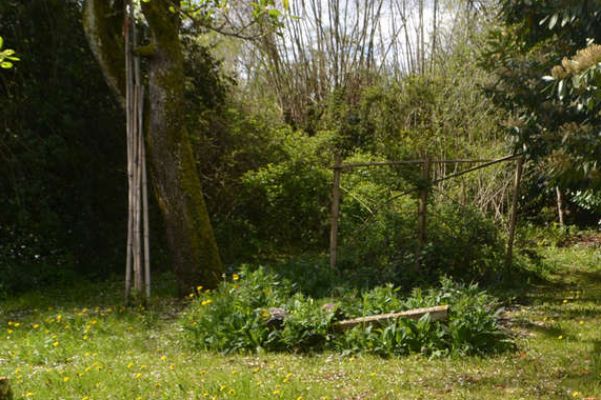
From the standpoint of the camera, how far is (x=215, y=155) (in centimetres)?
1132

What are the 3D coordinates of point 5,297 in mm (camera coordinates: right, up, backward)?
(-3096, -1014, -8577)

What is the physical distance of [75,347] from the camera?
6.14 metres

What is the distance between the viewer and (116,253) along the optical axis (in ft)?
33.4

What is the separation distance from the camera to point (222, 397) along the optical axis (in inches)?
178

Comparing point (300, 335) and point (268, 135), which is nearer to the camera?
point (300, 335)

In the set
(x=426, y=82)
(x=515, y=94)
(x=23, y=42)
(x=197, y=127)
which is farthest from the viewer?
(x=426, y=82)

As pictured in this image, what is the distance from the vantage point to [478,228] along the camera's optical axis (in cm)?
789

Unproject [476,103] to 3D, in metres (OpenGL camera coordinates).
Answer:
(3.00, 1.64, -12.30)

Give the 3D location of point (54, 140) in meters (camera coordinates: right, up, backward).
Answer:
(-2.92, 0.74, -9.42)

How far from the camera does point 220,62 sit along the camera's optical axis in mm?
11216

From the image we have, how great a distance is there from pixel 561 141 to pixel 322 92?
8.22m

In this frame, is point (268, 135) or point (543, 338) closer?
point (543, 338)

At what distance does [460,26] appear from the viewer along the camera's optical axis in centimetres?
1305

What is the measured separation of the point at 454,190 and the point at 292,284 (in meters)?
5.01

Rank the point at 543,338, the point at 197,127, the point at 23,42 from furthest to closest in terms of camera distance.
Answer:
the point at 197,127 → the point at 23,42 → the point at 543,338

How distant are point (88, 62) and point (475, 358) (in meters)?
6.61

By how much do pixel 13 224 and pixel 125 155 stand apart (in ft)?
5.33

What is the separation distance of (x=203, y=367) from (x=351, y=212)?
479cm

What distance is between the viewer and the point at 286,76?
14041mm

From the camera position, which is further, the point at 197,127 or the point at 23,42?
the point at 197,127

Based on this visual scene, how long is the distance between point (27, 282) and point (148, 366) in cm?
415

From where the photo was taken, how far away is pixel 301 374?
16.6 ft
